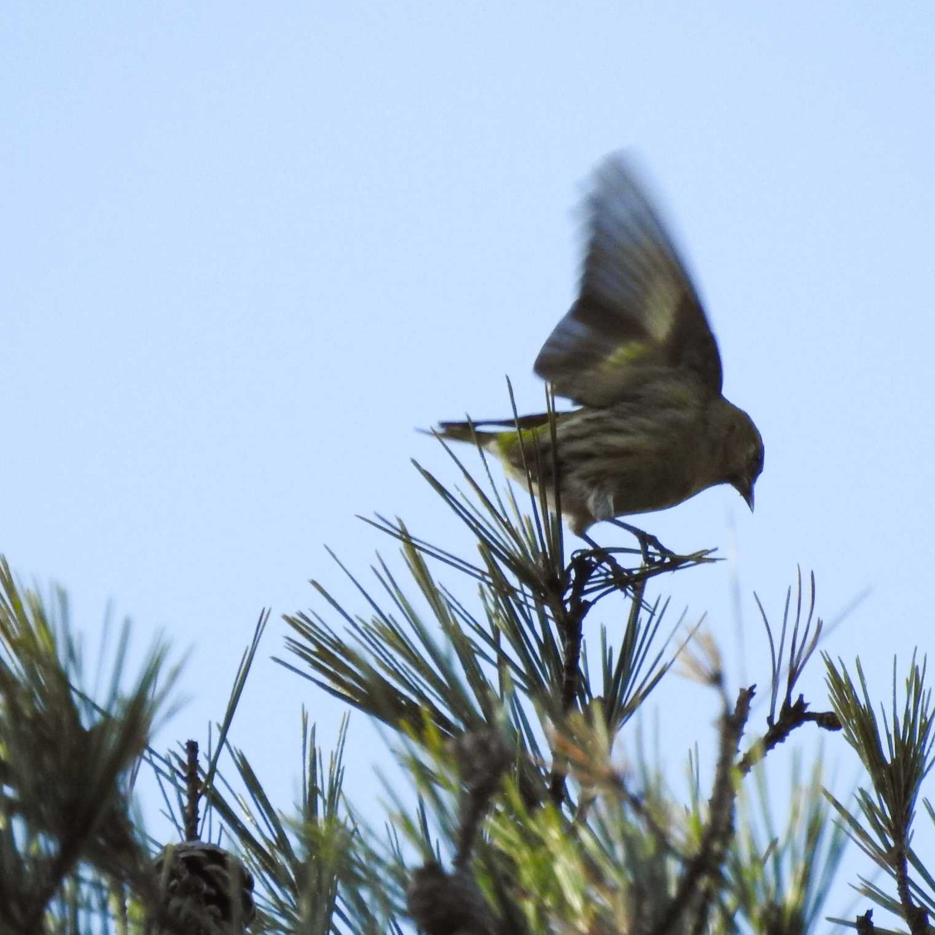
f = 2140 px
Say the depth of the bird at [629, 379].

around 69.3 cm

